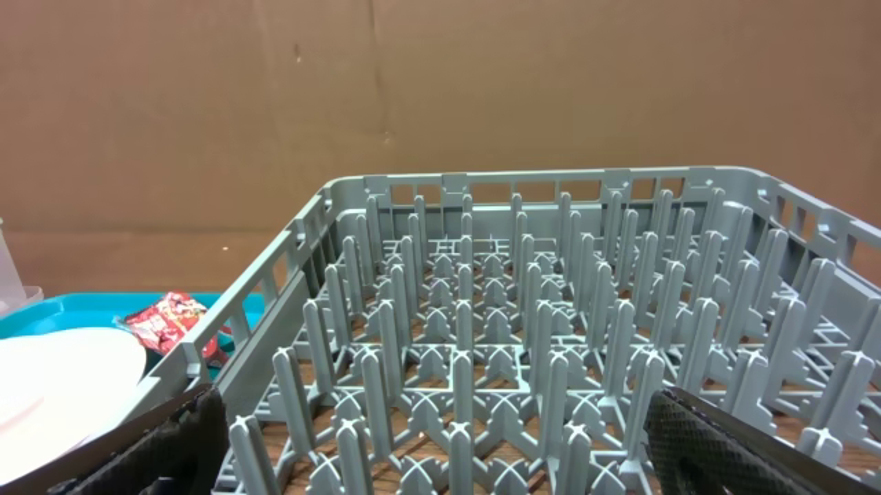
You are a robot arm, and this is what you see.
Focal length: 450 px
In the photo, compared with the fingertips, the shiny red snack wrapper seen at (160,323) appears higher.
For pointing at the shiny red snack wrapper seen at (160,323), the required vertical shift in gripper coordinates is down.
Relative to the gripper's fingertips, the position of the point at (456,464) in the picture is lower.
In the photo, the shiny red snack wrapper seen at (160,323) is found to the left of the gripper.
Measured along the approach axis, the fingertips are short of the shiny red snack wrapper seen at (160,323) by 26.7 centimeters.
